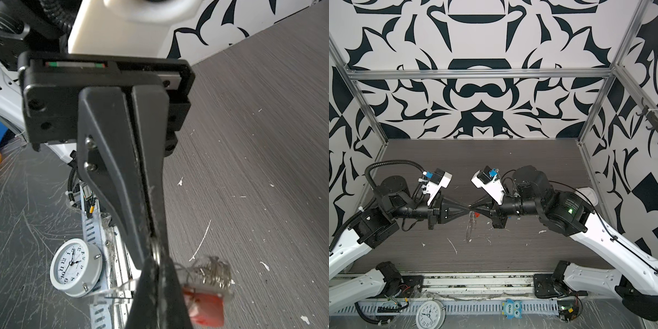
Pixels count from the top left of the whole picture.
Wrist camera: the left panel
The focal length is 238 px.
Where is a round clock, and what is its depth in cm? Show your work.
Location: (76, 265)
Edges: (53, 258), (99, 277)
Size in pixels = sqrt((99 - 53)^2 + (277 - 258)^2) = 50 px
Physical size ≈ 9.5 cm
Depth = focal length * physical size / size in pixels = 238 * 9.5 / 50 = 45.2 cm
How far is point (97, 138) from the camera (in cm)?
11.7
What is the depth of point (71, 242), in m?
0.452
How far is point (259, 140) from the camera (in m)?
0.516
